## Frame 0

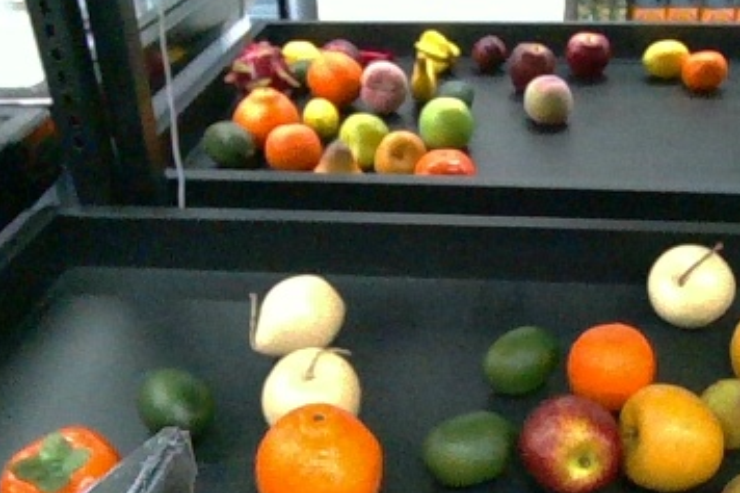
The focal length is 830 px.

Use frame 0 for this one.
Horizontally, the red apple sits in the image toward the right.
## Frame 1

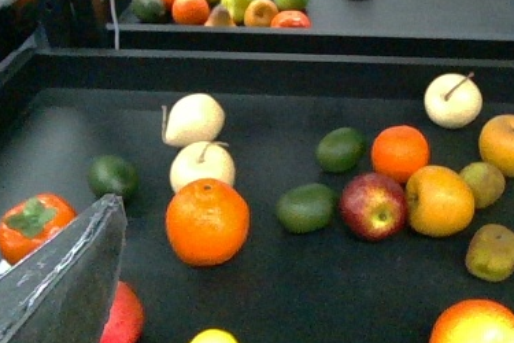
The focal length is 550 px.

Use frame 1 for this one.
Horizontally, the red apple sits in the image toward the right.
